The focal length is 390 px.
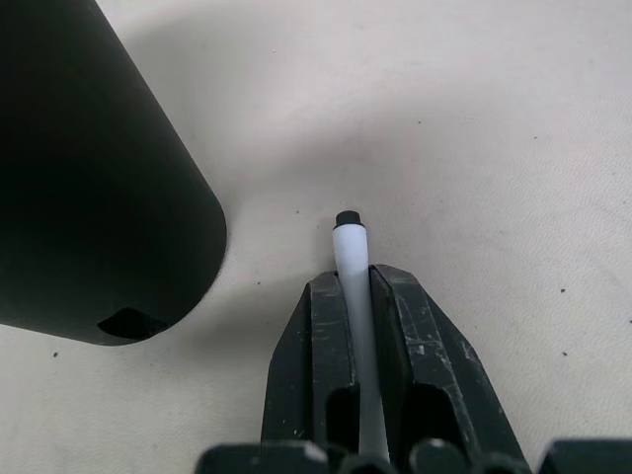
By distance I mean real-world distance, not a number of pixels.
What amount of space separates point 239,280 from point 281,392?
58 mm

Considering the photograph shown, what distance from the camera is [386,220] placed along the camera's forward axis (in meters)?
0.118

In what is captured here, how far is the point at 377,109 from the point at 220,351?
9.7cm

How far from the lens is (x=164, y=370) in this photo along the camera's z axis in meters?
0.108

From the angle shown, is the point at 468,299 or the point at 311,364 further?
the point at 468,299

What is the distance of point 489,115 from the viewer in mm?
131

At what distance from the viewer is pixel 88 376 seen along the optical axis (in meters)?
0.111

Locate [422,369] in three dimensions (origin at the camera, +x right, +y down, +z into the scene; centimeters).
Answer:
(1.7, 2.1, 6.3)

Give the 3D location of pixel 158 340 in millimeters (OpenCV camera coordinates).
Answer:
(-46, 29, 113)

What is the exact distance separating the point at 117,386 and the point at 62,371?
0.019m

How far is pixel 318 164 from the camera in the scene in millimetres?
132

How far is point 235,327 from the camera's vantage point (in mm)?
109

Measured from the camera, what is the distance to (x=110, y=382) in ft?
0.359

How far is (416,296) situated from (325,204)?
0.180 ft

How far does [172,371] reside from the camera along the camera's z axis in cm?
10.7

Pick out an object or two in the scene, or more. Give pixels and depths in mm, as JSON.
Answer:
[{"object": "short white marker", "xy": [350, 242], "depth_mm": 98}]

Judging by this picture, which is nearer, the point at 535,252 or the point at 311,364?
the point at 311,364

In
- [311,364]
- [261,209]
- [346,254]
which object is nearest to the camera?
[311,364]
